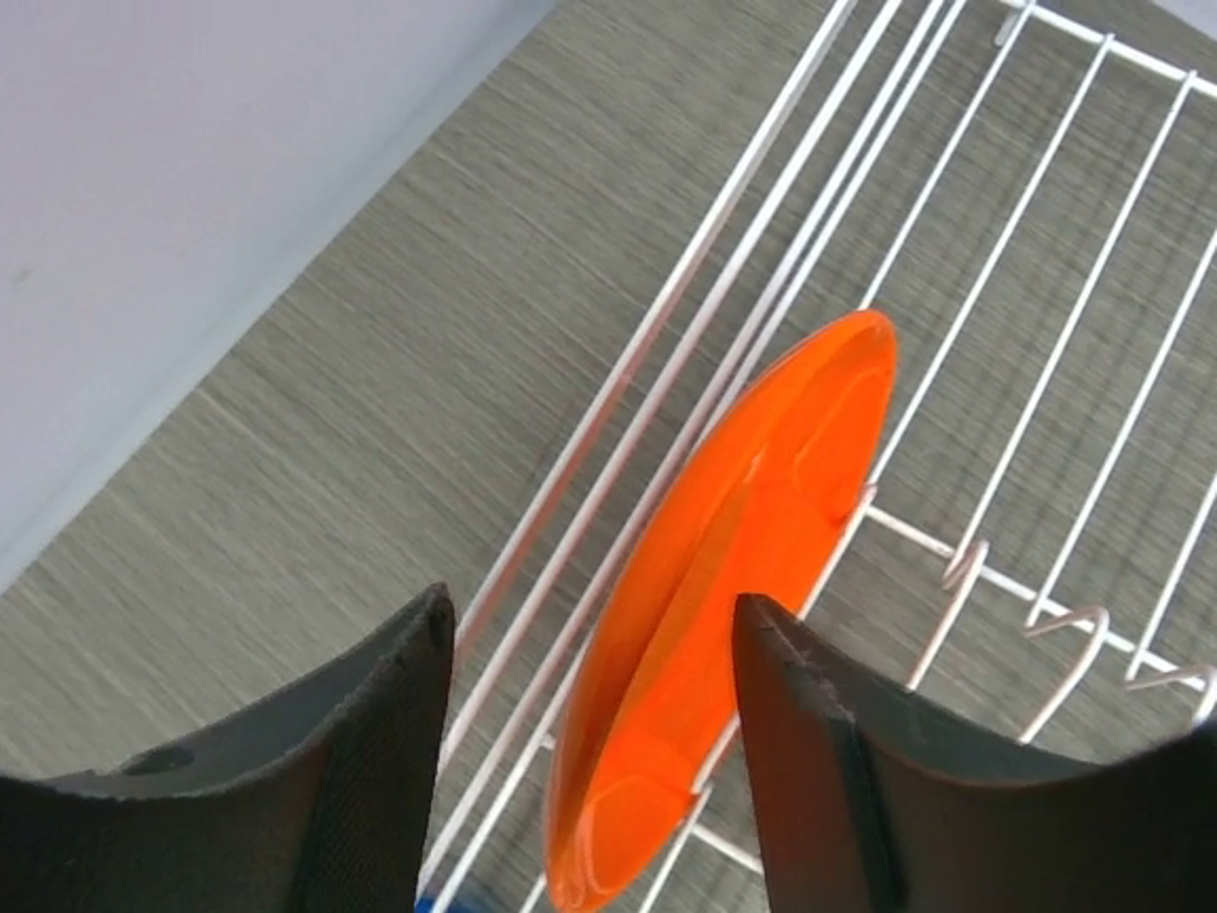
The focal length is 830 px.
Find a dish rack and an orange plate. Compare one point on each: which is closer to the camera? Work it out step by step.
Dish rack: at (1089, 396), depth ≈ 27.6 cm
Orange plate: at (732, 491), depth ≈ 13.5 cm
Comparison: 13.5 < 27.6
Closer: orange plate
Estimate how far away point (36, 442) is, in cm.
27.6
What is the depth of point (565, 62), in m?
0.309
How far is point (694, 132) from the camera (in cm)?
30.1
